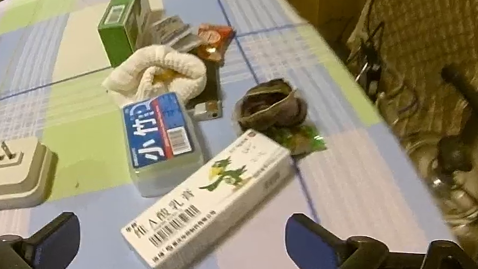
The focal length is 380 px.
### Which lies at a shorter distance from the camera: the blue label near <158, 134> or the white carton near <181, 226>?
white carton

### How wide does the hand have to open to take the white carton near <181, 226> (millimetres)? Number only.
46

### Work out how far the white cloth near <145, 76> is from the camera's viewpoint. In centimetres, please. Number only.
34.2

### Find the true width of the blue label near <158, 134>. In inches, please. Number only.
1.9

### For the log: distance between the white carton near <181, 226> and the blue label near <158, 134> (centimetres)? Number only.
8.4

